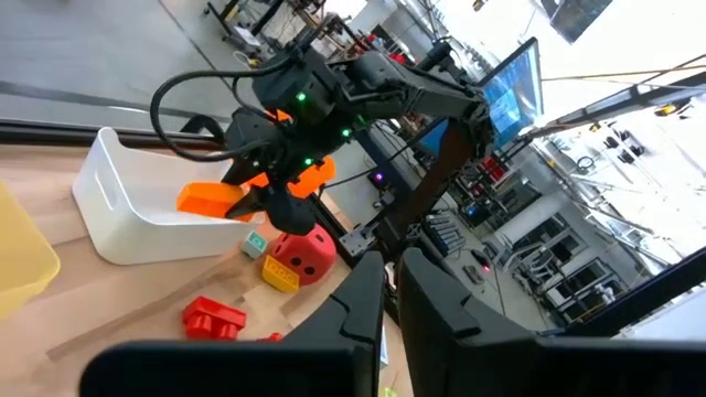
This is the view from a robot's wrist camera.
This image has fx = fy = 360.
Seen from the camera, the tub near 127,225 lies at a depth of 0.35 m.
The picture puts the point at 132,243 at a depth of 0.37 m.
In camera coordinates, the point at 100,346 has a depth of 0.32 m.
